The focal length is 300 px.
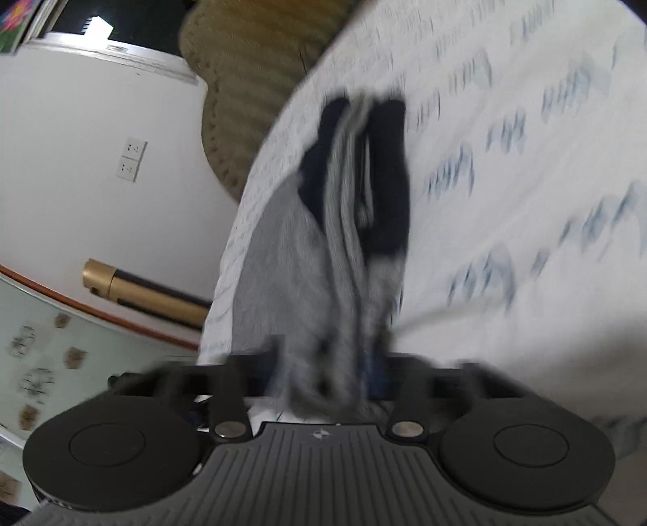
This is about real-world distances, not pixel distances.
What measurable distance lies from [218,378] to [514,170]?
139 mm

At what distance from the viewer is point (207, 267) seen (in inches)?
45.34

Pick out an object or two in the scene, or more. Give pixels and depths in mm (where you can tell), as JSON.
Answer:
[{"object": "socks", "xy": [356, 211]}, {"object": "olive headboard", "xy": [251, 65], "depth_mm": 837}, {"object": "bedsheet", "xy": [526, 182], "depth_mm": 100}, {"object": "socket", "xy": [130, 164], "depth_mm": 917}, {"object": "gold tube", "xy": [142, 289], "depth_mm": 976}]

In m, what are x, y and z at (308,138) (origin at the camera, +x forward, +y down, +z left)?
(0.407, -0.199, 0.023)

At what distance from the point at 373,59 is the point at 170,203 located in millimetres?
977

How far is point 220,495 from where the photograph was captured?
0.038 metres

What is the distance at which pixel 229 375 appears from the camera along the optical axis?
3.09 inches

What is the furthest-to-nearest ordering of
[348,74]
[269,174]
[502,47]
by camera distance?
[269,174] > [348,74] > [502,47]

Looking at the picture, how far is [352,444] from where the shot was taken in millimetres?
54

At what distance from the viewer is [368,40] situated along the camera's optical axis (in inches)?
12.83

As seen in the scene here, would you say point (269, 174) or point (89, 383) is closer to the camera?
point (269, 174)

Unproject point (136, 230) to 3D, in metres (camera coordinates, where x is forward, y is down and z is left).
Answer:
(1.015, -0.173, 0.749)

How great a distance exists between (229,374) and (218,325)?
0.512m

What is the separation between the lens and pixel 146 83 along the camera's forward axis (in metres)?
0.812

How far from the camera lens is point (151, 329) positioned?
1157 millimetres

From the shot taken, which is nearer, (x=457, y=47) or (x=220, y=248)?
(x=457, y=47)

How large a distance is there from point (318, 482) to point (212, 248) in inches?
46.37

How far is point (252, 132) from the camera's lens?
3.098ft
